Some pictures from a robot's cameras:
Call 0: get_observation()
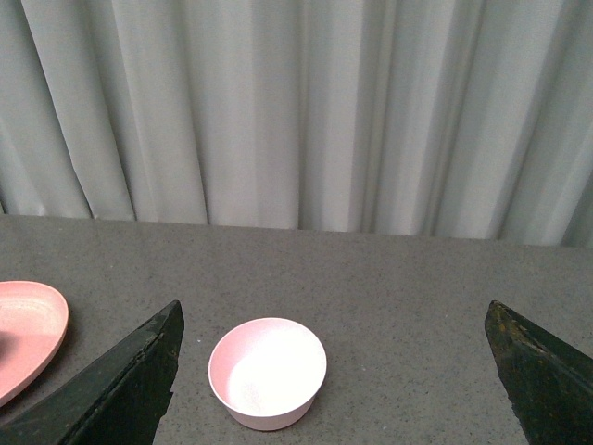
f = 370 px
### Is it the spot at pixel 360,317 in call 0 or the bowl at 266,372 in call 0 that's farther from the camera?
The spot at pixel 360,317 in call 0.

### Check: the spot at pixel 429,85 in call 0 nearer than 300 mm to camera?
No.

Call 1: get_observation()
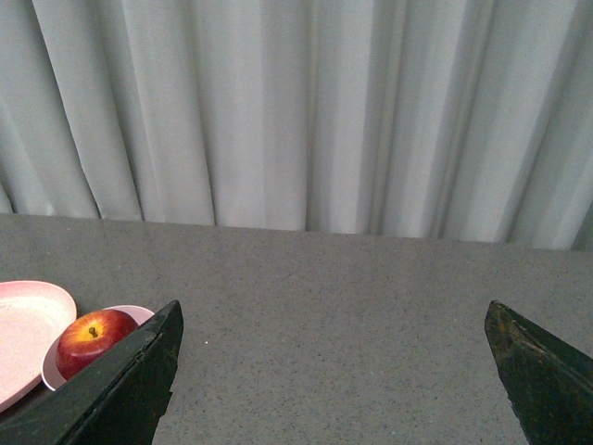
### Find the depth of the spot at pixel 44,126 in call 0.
614 mm.

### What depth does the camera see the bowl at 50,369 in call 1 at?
386 mm.

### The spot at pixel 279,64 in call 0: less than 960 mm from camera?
Yes.

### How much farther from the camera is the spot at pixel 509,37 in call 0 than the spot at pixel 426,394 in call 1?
130 mm.

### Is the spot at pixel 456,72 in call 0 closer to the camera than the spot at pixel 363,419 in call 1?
No.

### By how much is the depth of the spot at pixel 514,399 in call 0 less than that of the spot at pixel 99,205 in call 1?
610 mm.

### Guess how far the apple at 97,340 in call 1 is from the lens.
353 mm.

